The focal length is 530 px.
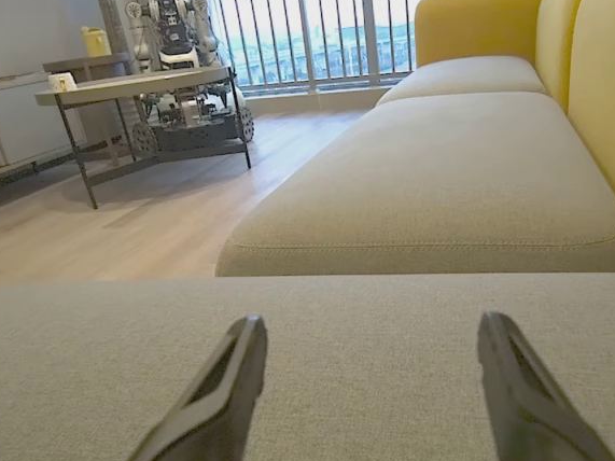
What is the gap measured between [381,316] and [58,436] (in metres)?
0.227

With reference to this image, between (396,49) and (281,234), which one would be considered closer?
(281,234)

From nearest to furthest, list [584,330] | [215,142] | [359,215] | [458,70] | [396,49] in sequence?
[584,330] → [359,215] → [458,70] → [215,142] → [396,49]

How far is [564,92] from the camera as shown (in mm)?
1496

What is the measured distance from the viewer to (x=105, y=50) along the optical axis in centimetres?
313.1

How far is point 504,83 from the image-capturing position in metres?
1.637

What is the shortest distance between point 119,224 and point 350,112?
1996mm

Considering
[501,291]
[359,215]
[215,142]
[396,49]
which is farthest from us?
[396,49]

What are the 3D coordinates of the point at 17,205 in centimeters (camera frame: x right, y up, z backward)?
(-129.1, 11.1, -252.5)

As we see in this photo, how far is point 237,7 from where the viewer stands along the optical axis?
408.6cm

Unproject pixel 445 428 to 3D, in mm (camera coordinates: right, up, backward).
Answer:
(75, -107, -282)

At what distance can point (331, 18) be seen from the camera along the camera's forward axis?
3891 millimetres

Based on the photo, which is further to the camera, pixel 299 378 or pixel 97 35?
pixel 97 35

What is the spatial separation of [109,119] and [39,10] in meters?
0.753

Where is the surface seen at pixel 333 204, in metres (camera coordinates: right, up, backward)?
(0.037, 0.037, -0.762)

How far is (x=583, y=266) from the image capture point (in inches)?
23.92

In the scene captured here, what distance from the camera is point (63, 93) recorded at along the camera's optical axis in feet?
7.000

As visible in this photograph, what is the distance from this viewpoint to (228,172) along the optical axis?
2.515 meters

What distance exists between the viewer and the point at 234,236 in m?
0.784

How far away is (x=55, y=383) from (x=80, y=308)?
0.136 m

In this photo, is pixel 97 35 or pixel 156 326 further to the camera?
pixel 97 35

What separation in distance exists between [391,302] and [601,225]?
0.360 metres

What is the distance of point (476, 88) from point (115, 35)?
262.6 centimetres
